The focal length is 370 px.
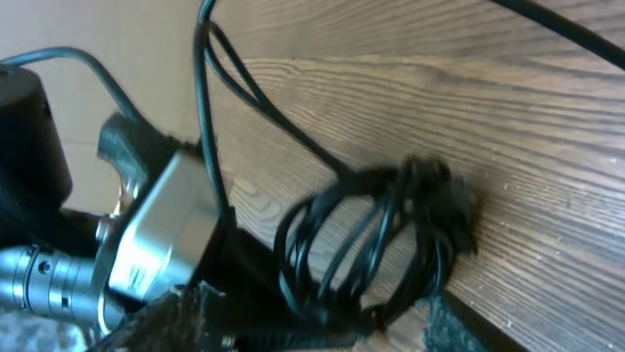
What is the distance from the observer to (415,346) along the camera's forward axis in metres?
0.24

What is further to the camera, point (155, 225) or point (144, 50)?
point (144, 50)

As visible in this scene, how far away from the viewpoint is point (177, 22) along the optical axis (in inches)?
30.92

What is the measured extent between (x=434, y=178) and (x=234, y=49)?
48.2 cm

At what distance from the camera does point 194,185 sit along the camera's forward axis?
5.03 inches

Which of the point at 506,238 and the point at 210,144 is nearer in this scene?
the point at 210,144

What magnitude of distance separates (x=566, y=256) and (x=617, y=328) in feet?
0.11

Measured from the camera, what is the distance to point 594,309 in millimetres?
156

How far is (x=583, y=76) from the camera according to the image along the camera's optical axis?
0.17m

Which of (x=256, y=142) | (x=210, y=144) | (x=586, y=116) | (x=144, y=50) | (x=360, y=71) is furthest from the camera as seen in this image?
(x=144, y=50)

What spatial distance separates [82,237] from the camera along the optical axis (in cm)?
18.5

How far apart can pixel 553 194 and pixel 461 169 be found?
0.05m

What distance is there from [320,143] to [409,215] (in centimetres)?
18.2

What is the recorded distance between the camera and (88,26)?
0.71 m

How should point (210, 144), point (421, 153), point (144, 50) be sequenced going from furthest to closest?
point (144, 50) > point (421, 153) > point (210, 144)

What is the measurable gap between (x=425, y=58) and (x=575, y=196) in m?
0.13

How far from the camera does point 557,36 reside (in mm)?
177

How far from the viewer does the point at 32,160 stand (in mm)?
160

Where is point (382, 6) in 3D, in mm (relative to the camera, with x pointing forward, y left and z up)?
(291, -56, 135)

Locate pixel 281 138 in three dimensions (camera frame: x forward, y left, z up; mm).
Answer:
(421, 35, 42)

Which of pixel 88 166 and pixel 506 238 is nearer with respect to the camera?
pixel 506 238

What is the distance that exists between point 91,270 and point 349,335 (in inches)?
5.01

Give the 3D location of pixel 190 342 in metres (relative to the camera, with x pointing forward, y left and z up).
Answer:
(0.086, 0.028, -0.038)
